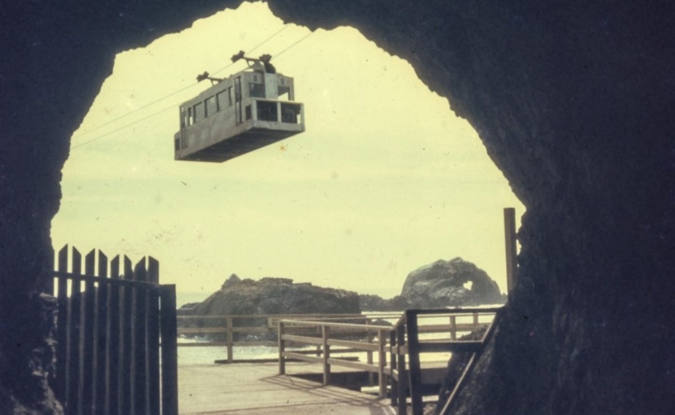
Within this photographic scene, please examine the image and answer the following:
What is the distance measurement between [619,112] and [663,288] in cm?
182

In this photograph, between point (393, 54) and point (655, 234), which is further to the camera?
point (393, 54)

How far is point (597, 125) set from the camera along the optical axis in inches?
311

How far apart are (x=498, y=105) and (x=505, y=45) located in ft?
3.04

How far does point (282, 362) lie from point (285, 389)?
260 cm

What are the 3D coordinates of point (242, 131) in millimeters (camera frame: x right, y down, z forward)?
(-2351, -1866, 19234)

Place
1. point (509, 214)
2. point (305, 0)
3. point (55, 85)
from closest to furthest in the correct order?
point (55, 85), point (305, 0), point (509, 214)

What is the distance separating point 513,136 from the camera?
9773 millimetres

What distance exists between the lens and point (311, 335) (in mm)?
28906

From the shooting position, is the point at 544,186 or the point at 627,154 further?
the point at 544,186

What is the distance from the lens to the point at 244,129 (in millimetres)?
19078

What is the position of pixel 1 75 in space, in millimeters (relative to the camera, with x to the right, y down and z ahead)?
(-3267, -1282, 7582)

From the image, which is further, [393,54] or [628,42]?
[393,54]

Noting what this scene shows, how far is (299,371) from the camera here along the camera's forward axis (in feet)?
53.6

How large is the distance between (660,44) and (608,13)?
0.63 m

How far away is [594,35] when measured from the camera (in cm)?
805

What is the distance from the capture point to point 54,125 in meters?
8.47

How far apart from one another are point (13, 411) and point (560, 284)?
5566 mm

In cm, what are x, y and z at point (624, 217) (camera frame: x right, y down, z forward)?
(275, 10, 748)

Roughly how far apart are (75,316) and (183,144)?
54.9 feet

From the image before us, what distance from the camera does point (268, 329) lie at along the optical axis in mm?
20656

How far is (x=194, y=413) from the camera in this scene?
36.6 ft

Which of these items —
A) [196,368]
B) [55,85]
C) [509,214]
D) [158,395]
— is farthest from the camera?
[196,368]
